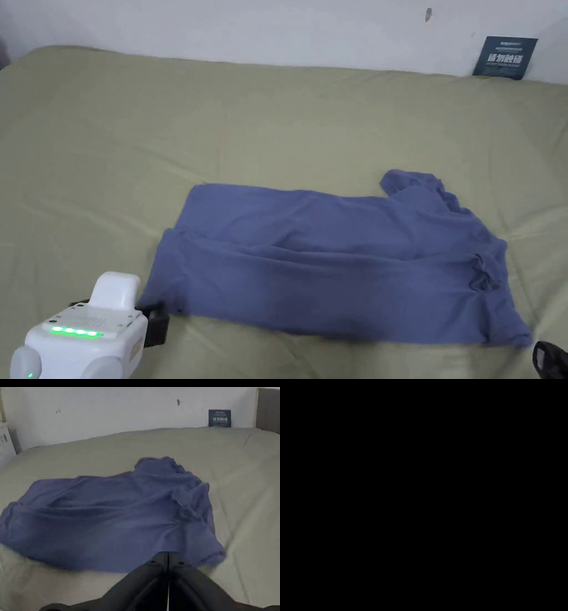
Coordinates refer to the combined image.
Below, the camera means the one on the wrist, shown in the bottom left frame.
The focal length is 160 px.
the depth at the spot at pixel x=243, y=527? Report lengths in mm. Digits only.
276
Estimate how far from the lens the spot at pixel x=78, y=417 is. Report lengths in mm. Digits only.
1117
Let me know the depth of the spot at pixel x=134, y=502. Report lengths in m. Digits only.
0.382
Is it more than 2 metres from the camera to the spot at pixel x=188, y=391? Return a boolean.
False
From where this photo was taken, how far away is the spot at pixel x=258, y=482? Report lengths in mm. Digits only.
363
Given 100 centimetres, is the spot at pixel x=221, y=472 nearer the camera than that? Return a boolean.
True
